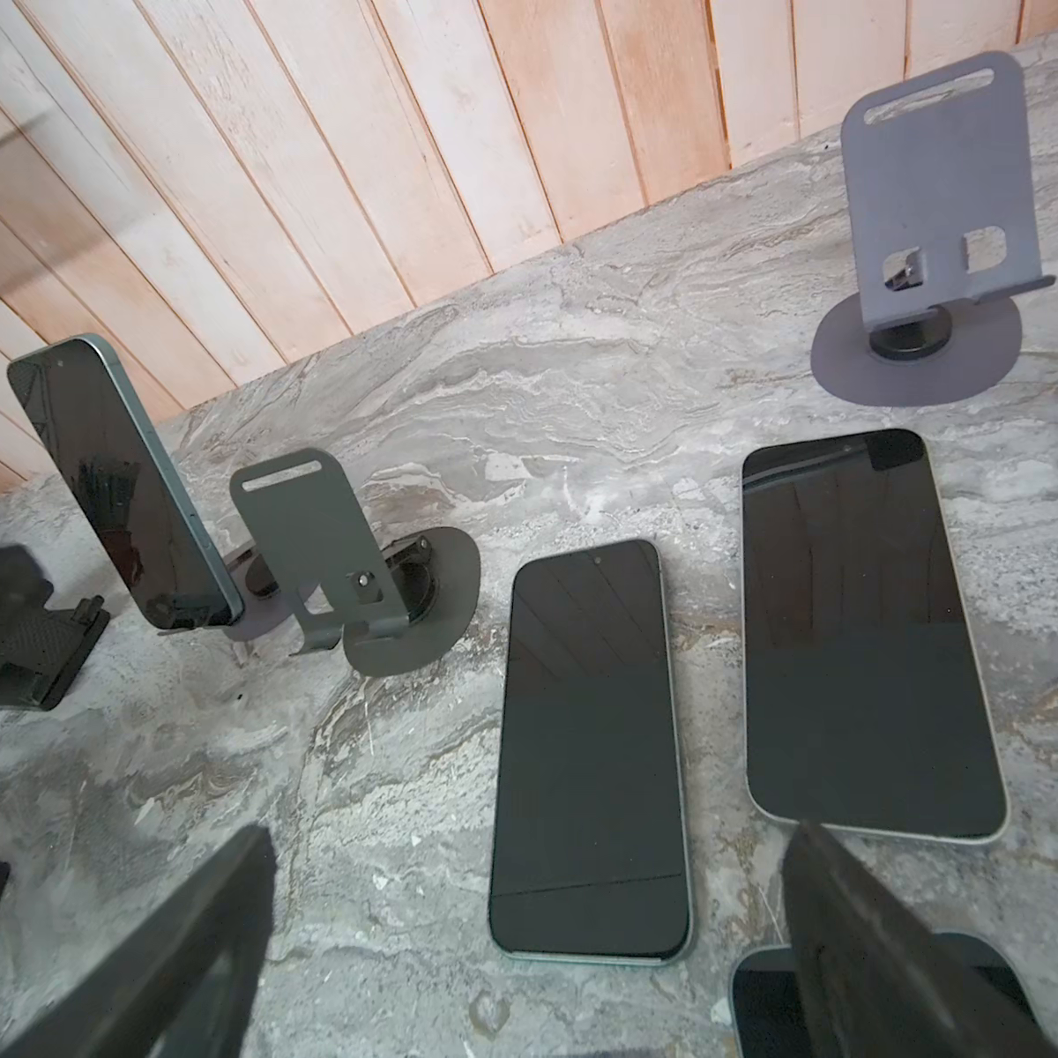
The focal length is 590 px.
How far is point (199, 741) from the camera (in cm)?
31.9
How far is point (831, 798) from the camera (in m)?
0.185
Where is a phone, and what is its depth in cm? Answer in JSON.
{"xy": [588, 831], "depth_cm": 20.8}
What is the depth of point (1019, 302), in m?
0.269
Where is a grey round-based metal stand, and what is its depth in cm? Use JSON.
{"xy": [376, 655], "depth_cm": 30.3}
